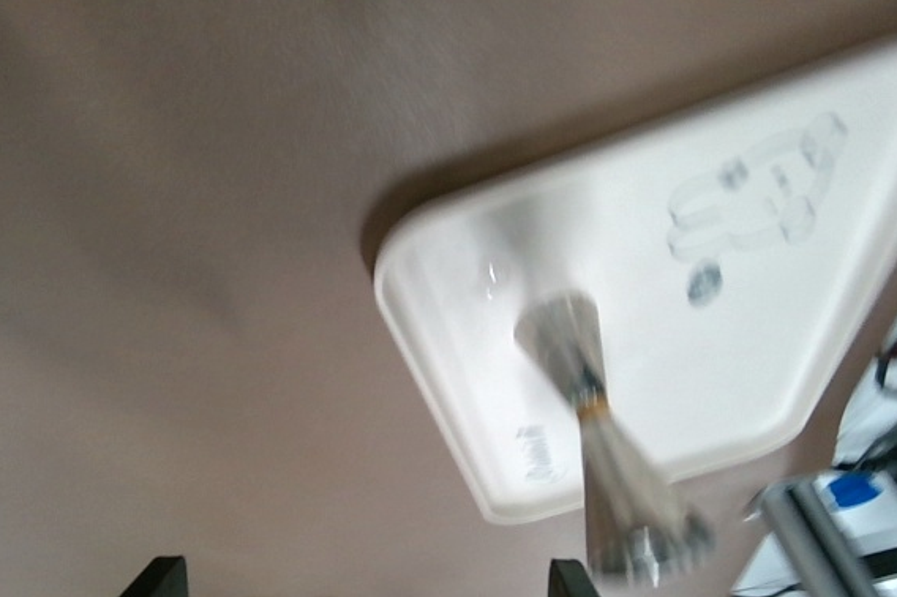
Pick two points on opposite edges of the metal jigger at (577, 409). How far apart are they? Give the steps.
True size ≈ 12.5 cm
Edge pixels: (527, 311), (664, 576)
Size in the image = √((664 − 527)² + (576 − 311)²) = 298 px
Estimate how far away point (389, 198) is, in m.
0.216
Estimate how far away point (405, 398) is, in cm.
32.2
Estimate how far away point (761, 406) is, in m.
0.396
